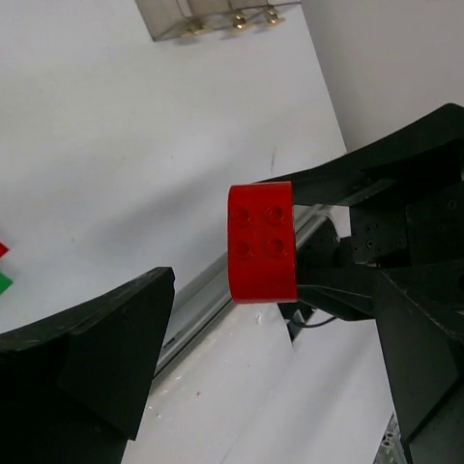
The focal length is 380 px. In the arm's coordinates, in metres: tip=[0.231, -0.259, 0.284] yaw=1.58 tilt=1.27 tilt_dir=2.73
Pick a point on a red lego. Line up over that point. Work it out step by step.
Red lego: at (261, 221)
Going straight down, the gripper lands at: (22, 287)
Gap right in the image ≈ 0.018 m
Gap up in the image ≈ 0.029 m
Image right, in the arm's axes = (cos(yaw), sin(yaw)) = (cos(1.58), sin(1.58)) = (-0.009, 1.000)
Image up, in the arm's axes = (-sin(yaw), cos(yaw)) = (-1.000, -0.009)
Move = gap right * image right + gap up * image up = 0.018 * (-0.009, 1.000) + 0.029 * (-1.000, -0.009) = (-0.029, 0.018) m
Goal = tip + move = (0.231, -0.259) + (-0.029, 0.018) = (0.202, -0.241) m
Length of the move = sqrt((-0.029)^2 + 0.018^2) = 0.034 m
Lined up before the move (within 0.02 m)? 0.034 >= 0.02, so no
